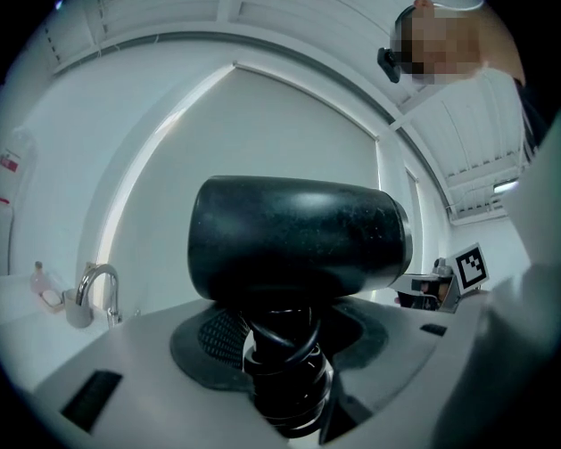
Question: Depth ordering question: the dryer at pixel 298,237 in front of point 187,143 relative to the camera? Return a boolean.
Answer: True

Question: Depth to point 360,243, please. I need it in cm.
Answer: 7.0 cm

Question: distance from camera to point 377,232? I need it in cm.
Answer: 7.2 cm

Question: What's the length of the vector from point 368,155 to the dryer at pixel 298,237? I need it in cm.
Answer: 145.2 cm

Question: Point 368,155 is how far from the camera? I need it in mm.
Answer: 1062 mm

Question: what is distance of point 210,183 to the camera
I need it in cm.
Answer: 7.6 cm

